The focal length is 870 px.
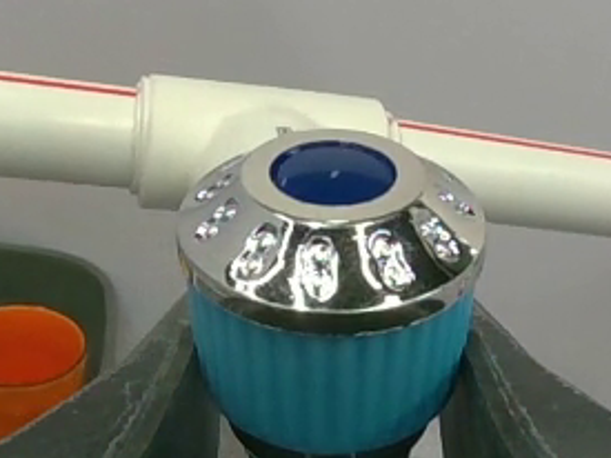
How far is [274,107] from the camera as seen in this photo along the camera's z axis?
213 mm

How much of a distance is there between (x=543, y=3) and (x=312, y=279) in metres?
0.504

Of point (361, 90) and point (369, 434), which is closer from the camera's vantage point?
point (369, 434)

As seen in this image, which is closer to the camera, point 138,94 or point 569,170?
point 138,94

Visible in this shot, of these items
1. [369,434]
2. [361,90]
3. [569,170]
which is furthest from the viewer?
[361,90]

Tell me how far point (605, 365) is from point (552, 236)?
115 mm

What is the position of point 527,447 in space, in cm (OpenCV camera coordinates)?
(2.1, 2.1, 8.2)

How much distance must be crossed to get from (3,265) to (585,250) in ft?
1.506

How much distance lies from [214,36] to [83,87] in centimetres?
41.9

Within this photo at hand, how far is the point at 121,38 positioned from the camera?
0.631 m

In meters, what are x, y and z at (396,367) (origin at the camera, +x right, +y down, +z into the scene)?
(0.011, 0.017, 0.107)

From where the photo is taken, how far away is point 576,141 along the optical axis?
0.589 m

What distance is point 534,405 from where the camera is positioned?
96 mm

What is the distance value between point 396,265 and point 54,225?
654mm

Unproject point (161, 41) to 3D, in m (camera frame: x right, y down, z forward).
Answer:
(-0.104, -0.136, 0.626)

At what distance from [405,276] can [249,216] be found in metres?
0.020

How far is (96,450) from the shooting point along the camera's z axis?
8.7 centimetres

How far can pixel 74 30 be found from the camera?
63.7 centimetres

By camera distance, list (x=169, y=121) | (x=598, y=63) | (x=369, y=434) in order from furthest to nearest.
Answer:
(x=598, y=63) > (x=169, y=121) > (x=369, y=434)

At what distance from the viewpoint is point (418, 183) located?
111mm

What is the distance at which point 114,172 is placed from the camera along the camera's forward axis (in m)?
0.211

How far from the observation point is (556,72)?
1.876 ft
